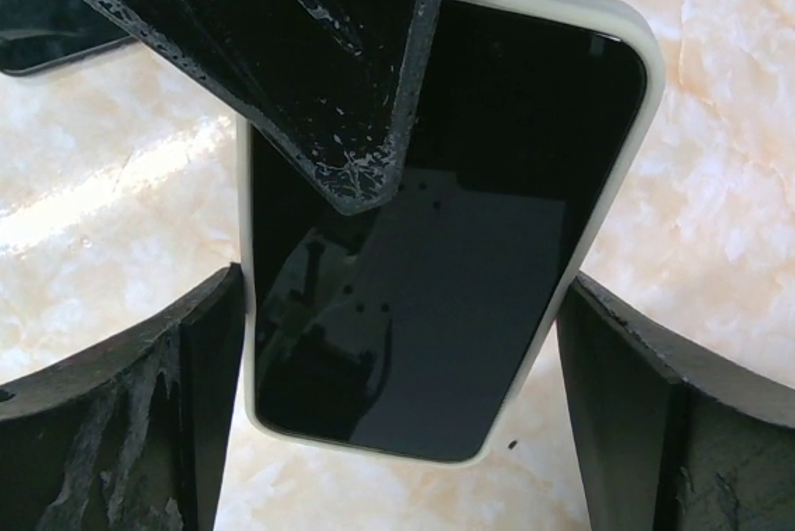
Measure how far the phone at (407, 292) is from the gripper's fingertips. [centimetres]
1.3 cm
